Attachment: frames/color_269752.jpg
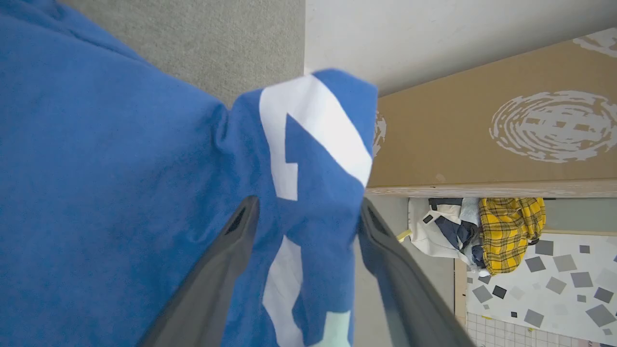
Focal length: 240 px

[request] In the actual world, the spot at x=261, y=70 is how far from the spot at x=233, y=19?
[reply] 1.4 inches.
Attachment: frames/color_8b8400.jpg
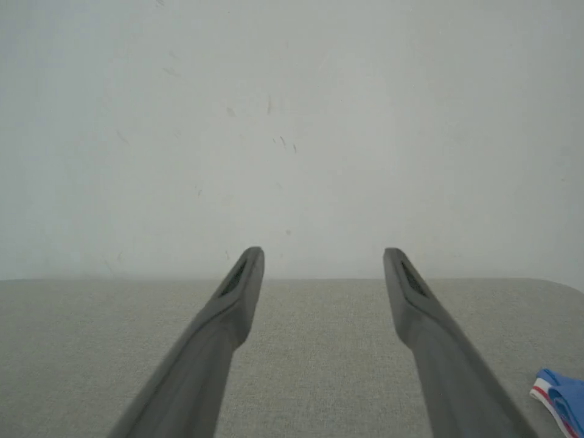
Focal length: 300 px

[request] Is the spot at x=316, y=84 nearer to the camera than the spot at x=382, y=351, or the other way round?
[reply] The spot at x=382, y=351.
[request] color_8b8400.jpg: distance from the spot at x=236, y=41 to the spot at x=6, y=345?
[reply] 19.0 inches.
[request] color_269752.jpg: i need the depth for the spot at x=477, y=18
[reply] 14.0 inches.
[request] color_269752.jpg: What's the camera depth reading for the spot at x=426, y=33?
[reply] 15.5 inches.
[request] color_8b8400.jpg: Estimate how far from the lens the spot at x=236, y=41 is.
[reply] 18.3 inches.
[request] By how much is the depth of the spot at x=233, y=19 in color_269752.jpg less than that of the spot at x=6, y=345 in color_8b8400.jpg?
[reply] 7.7 inches.
